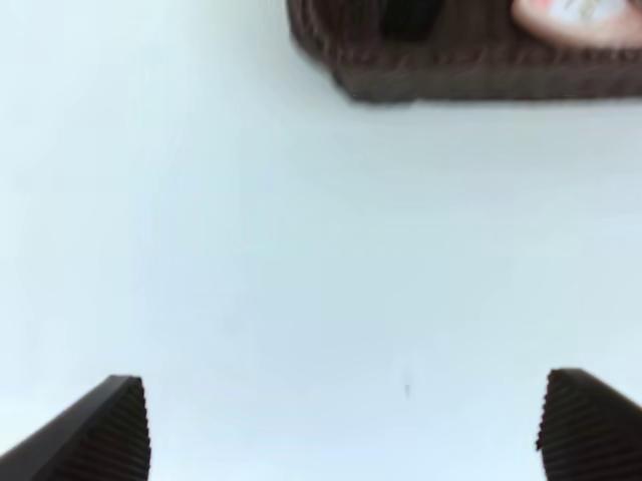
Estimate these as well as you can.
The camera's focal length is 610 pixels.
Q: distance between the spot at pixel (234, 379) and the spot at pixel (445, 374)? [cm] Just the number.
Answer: 13.7
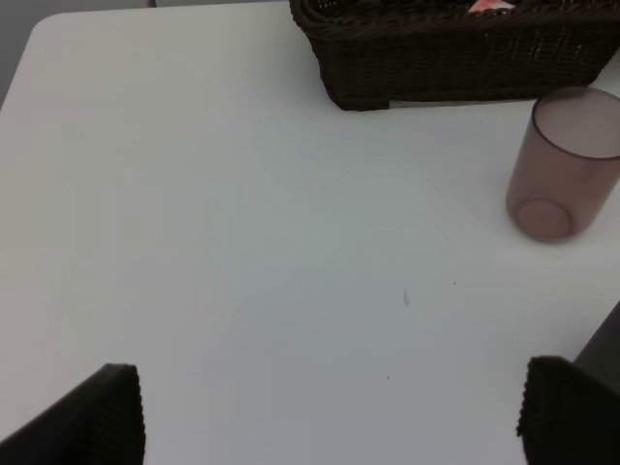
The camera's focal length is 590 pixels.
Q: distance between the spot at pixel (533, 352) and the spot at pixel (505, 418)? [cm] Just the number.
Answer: 5.4
